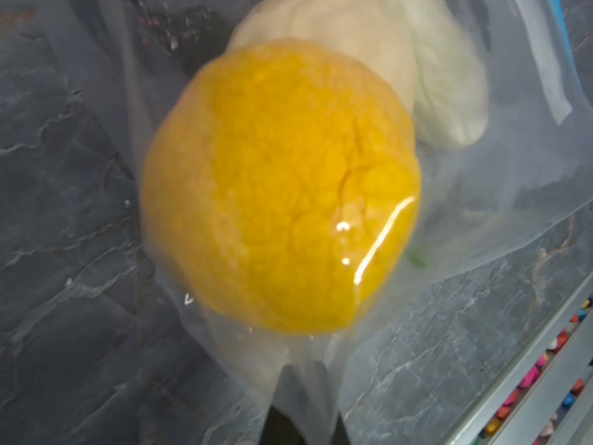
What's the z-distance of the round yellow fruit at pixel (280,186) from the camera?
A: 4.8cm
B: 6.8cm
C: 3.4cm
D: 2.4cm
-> B
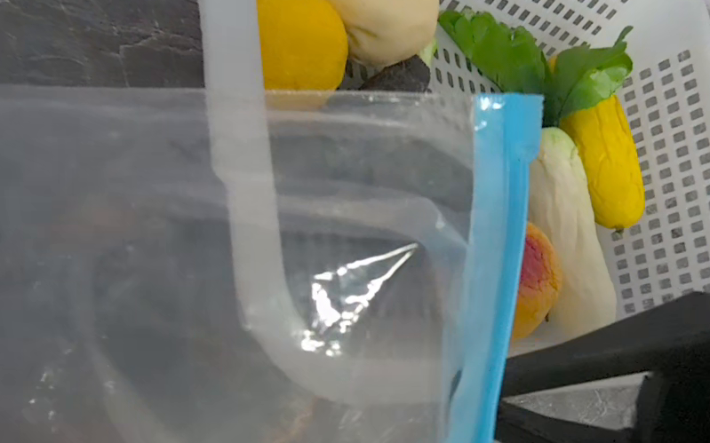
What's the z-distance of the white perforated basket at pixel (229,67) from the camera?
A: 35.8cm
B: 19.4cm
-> B
